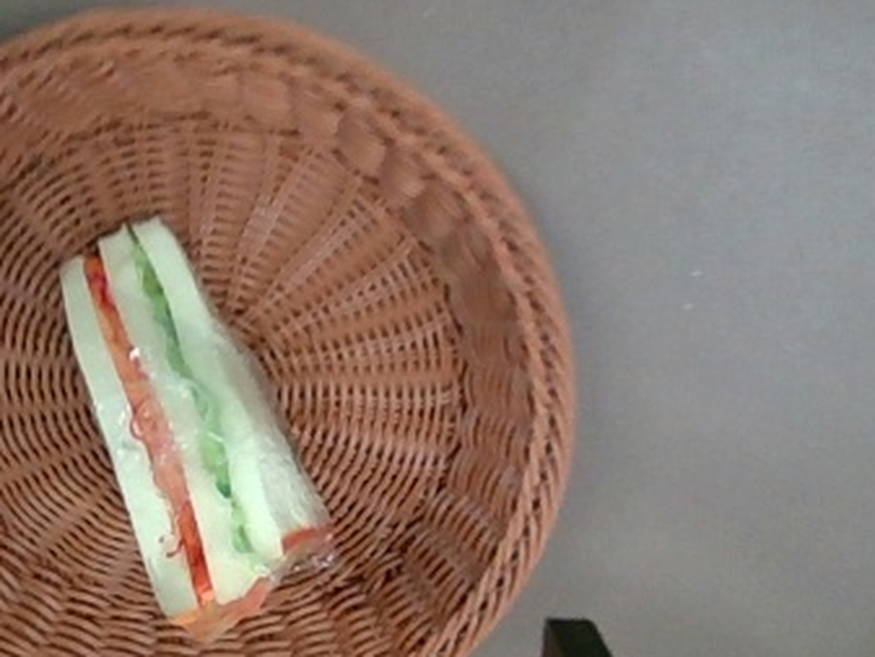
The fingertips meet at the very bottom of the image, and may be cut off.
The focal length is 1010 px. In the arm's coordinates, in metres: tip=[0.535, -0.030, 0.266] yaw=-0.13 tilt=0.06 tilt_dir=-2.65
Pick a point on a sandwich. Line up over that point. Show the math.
Sandwich: at (188, 421)
Where the gripper would land: (325, 321)
Error right in the image: about -0.044 m
Error up in the image: about -0.020 m
Image right, in the arm's axes = (cos(yaw), sin(yaw)) = (cos(-0.13), sin(-0.13)) = (0.992, -0.130)
Image up, in the arm's axes = (-sin(yaw), cos(yaw)) = (0.130, 0.992)
Move = error right * image right + error up * image up = -0.044 * (0.992, -0.130) + (-0.020) * (0.130, 0.992) = (-0.046, -0.014) m
Goal = tip + move = (0.535, -0.030) + (-0.046, -0.014) = (0.489, -0.044) m
Length of the move = sqrt((-0.046)^2 + (-0.014)^2) = 0.048 m
Lined up before the move (within 0.02 m)? 0.048 >= 0.02, so no
